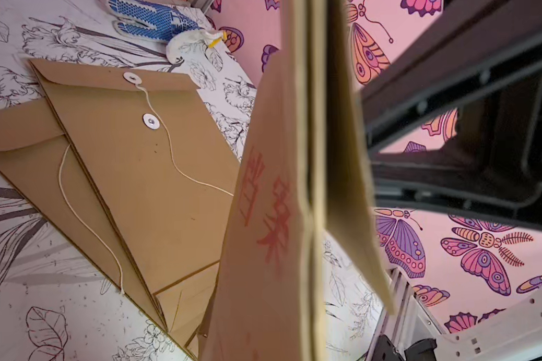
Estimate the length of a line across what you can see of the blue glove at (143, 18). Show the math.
Actual size ≈ 12.3 cm
Edges: (108, 6), (181, 32)
Size in the image = √((181 − 108)² + (32 − 6)²) = 77 px
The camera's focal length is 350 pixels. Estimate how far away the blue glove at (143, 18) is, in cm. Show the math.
Distance = focal length × actual size ÷ size in the image = 350 × 12.3 ÷ 77 = 55.9 cm
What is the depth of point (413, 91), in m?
0.088
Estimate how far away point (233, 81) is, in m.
0.721
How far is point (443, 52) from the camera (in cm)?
9.2
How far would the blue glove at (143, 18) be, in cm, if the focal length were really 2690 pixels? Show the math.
Distance = focal length × actual size ÷ size in the image = 2690 × 12.3 ÷ 77 = 429.7 cm
